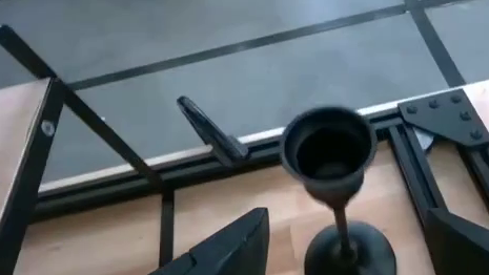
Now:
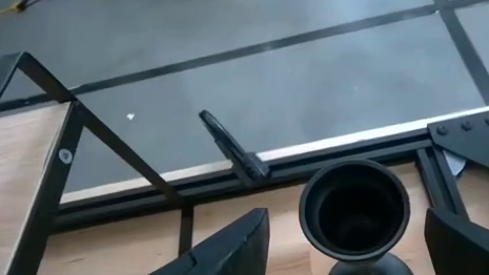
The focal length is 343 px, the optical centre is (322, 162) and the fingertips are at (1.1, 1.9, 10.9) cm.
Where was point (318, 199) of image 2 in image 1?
[295, 144]
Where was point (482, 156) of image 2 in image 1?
[448, 131]
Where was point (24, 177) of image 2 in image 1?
[7, 148]
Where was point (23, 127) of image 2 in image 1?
[4, 102]
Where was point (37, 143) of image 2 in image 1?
[18, 114]
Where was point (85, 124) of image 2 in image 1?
[65, 101]
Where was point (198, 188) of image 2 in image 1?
[179, 171]
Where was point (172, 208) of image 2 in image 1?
[153, 192]
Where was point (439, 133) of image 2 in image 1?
[408, 112]
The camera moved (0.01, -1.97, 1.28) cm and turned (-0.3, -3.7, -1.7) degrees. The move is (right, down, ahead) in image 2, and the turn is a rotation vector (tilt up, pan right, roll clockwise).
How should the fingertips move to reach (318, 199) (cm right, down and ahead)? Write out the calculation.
In image 1: (295, 144)
Lens distortion: small
With the camera's turn undone = (295, 144) rotated by (0.3, 3.7, 1.7) degrees = (318, 142)
Disparity in y = 142 - 199 = -57 px
Pixels from centre = 142 - 162 = -20 px
Depth = (focal length · move down - pixels from centre · move ahead) / disparity = (343 · (-1.97) - (-20) · 1.28) / (-57) = (-675.71 - (-25.6)) / (-57) = -650.11 / (-57) = 11.4 cm
Right of the camera = (x - centre x) · depth / focal length = (318 - 322) · 11.4 / 343 = -0.1 cm
Down from the camera = (y - centre y) · depth / focal length = (199 - 162) · 11.4 / 343 = 1.2 cm
Offset = (right, down, depth) - fingertips = (-0.1, 1.2, 11.4) - (1.1, 1.9, 10.9) = (-1.2, -0.7, 0.5) cm
Between the fingers? maybe
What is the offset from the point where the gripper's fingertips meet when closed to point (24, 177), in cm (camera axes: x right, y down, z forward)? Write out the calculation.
In image 1: (7, 148)
Lens distortion: small
With the camera's turn undone = (7, 148) rotated by (0.3, 3.7, 1.7) degrees = (46, 138)
Disparity in y = 138 - 177 = -39 px
Pixels from centre = 138 - 162 = -24 px
Depth = (focal length · move down - pixels from centre · move ahead) / disparity = (343 · (-1.97) - (-24) · 1.28) / (-39) = (-675.71 - (-30.72)) / (-39) = -644.99 / (-39) = 16.5 cm
Right of the camera ≈ -14.6 cm
Down from the camera ≈ 0.8 cm
Offset = (right, down, depth) - fingertips = (-14.6, 0.8, 16.5) - (1.1, 1.9, 10.9) = (-15.7, -1.1, 5.6) cm
Between the fingers? no
